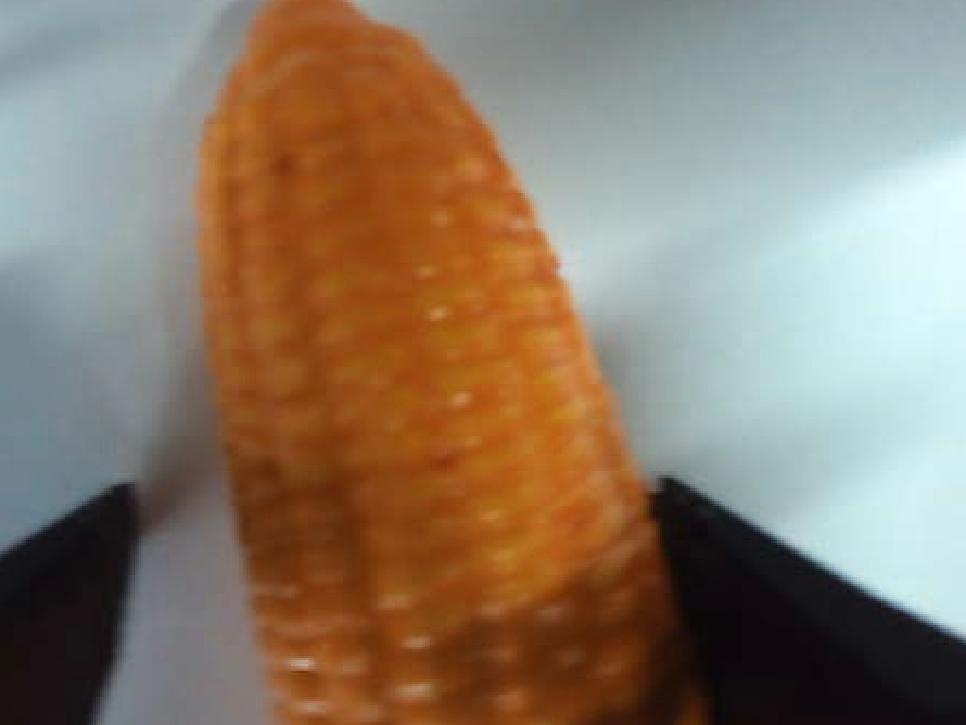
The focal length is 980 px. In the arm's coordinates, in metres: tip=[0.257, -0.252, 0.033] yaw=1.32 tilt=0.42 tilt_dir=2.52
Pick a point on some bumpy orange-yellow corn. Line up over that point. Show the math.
Bumpy orange-yellow corn: pixel (480, 671)
Going straight down, the gripper lands at: (393, 515)
Gap right in the image ≈ 0.002 m
Gap up in the image ≈ -0.008 m
Image right, in the arm's axes = (cos(yaw), sin(yaw)) = (cos(1.32), sin(1.32)) = (0.248, 0.969)
Image up, in the arm's axes = (-sin(yaw), cos(yaw)) = (-0.969, 0.248)
Move = gap right × image right + gap up × image up = 0.002 × (0.248, 0.969) + (-0.008) × (-0.969, 0.248) = (0.008, 0.000) m
Goal = tip + move = (0.257, -0.252) + (0.008, 0.000) = (0.265, -0.252) m
Length of the move = √(0.008² + 0.000²) = 0.008 m
Lined up already (within 0.02 m)? 0.008 < 0.02, so yes
